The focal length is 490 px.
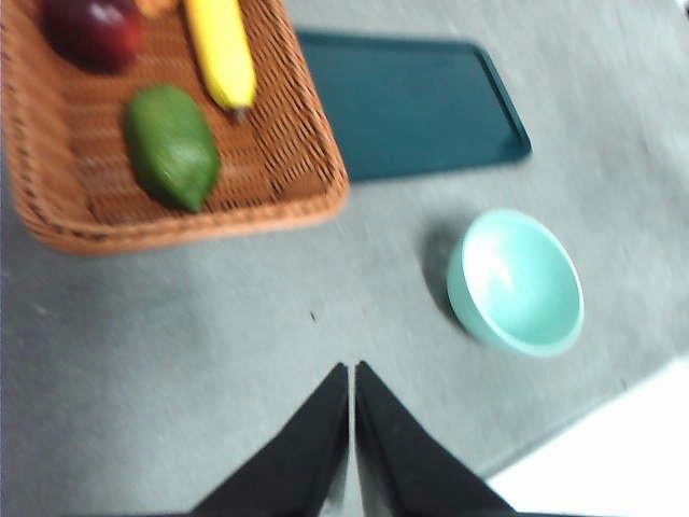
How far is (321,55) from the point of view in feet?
1.547

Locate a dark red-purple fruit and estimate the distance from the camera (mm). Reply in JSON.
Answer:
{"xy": [92, 27], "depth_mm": 313}

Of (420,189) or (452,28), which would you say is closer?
(420,189)

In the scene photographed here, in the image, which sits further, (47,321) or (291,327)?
(291,327)

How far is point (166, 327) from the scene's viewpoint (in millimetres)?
320

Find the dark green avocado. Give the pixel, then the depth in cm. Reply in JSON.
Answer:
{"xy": [170, 148], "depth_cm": 30.1}

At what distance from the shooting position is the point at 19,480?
0.260 metres

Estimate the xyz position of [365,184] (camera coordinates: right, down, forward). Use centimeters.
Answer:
(1.1, -6.6, 43.4)

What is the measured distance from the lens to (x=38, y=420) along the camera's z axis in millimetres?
274

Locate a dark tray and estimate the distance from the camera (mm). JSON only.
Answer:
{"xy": [409, 102], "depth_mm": 498}

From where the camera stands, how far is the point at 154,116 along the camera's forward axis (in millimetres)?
304

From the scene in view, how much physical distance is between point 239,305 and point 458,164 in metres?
0.271

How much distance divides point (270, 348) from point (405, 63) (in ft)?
1.120

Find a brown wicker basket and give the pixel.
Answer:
(280, 205)

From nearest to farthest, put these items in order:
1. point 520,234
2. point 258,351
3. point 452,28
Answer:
1. point 258,351
2. point 520,234
3. point 452,28

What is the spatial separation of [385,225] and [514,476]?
0.227 metres

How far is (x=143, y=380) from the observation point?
303 millimetres

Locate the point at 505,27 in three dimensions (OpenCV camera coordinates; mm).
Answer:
(195, -296, 628)

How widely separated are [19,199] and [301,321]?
18.8 centimetres

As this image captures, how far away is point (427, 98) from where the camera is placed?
51.2cm

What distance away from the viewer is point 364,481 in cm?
10.9
